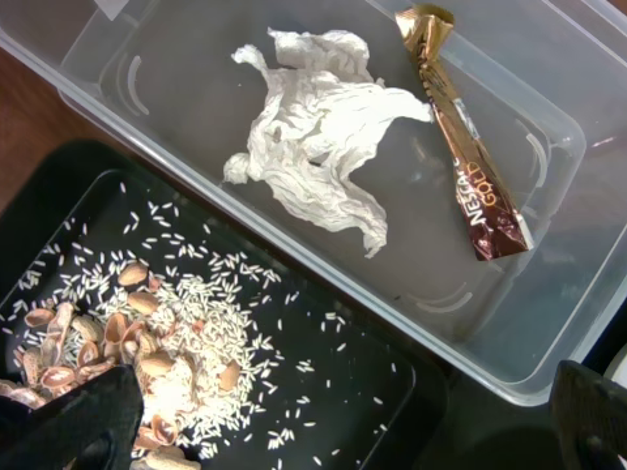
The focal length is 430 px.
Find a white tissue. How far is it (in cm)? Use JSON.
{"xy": [320, 124], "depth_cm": 24.6}
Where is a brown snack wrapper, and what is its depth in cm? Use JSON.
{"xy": [498, 230], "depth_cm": 27.1}
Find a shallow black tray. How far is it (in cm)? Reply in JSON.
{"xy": [71, 197], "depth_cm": 26.7}
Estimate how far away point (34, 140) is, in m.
0.269
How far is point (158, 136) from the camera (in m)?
0.275
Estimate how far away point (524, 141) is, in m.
0.302
